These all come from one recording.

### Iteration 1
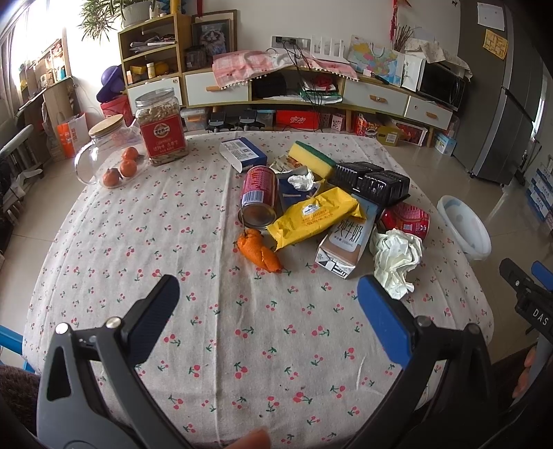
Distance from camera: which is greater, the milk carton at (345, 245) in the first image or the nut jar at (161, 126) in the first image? The nut jar.

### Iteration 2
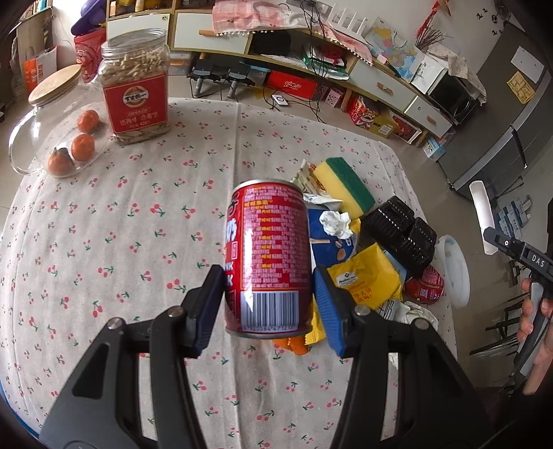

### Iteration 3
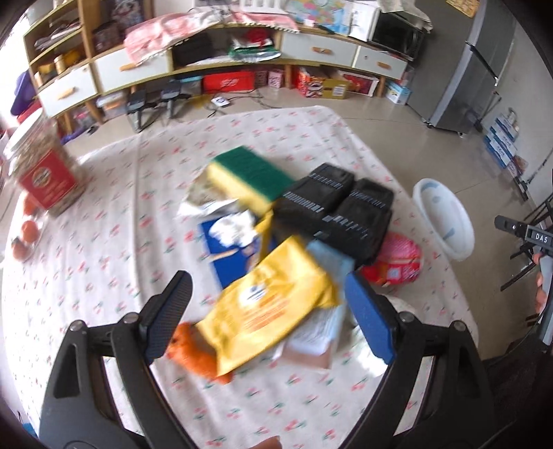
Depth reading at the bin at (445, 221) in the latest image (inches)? Around 14.6 inches.
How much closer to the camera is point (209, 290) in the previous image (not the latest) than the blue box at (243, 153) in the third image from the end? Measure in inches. 11.1 inches.
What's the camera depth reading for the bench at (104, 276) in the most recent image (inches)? Around 7.2 inches.
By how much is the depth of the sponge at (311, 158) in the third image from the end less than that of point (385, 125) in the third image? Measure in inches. 26.9 inches.
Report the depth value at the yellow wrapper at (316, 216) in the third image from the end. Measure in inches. Around 10.2 inches.
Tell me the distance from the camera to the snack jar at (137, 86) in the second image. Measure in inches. Around 6.9 inches.
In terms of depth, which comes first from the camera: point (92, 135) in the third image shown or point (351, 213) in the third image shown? Point (351, 213) in the third image shown.
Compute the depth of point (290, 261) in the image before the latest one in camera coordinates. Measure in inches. Around 4.1 inches.
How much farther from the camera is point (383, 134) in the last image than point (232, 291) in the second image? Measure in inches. 33.5 inches.
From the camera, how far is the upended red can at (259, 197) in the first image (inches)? Around 10.4 inches.
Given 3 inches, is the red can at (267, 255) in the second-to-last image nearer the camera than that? Nope.
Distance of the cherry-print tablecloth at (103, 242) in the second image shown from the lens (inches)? Around 6.9 inches.
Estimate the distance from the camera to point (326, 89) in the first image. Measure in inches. Around 41.6 inches.
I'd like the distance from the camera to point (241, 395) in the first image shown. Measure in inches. Around 5.7 inches.
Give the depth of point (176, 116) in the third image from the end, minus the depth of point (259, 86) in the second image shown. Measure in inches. -25.2 inches.
